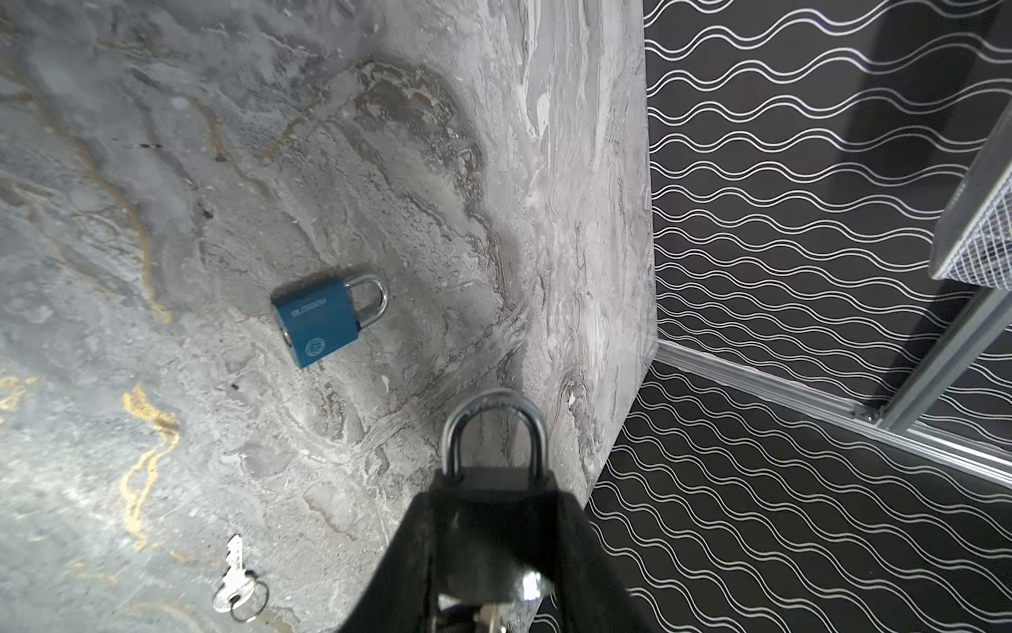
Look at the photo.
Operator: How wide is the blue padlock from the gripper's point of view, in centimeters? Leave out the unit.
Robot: 3.6
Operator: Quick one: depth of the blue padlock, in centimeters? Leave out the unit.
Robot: 18.9
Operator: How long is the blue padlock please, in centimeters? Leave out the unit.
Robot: 6.2
